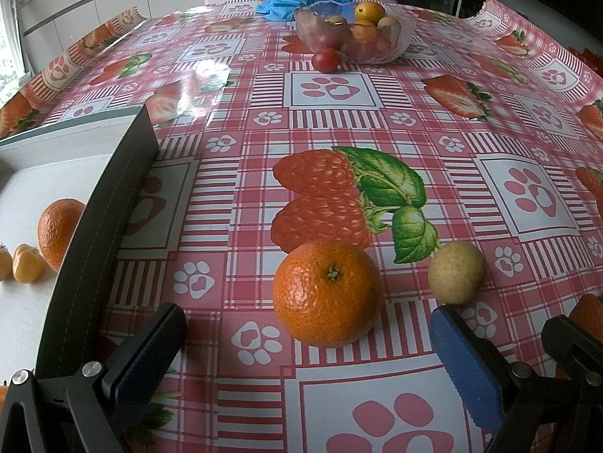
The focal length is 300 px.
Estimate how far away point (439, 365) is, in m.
0.101
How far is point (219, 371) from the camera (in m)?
0.100
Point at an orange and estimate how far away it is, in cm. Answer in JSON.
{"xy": [327, 284], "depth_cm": 8.9}
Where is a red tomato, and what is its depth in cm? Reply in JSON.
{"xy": [327, 59], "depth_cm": 23.5}
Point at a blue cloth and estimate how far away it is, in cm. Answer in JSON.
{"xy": [276, 9], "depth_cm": 36.5}
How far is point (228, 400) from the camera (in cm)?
9.3
